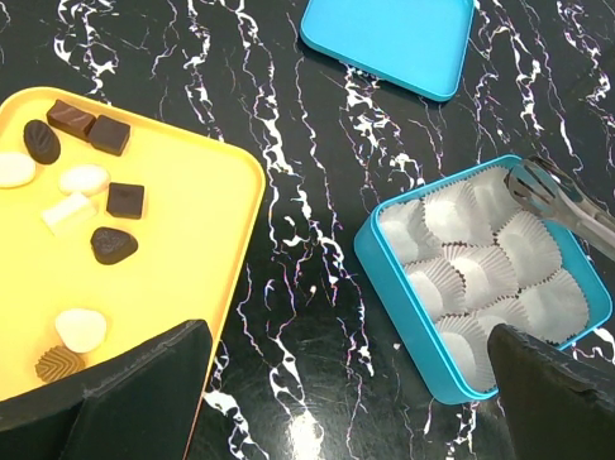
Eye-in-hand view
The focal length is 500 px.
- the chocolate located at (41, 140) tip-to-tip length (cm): 3.5
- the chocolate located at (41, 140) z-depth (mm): 394
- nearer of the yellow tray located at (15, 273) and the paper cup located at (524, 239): yellow tray
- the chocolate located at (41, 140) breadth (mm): 24
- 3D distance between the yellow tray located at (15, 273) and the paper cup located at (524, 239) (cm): 44.5
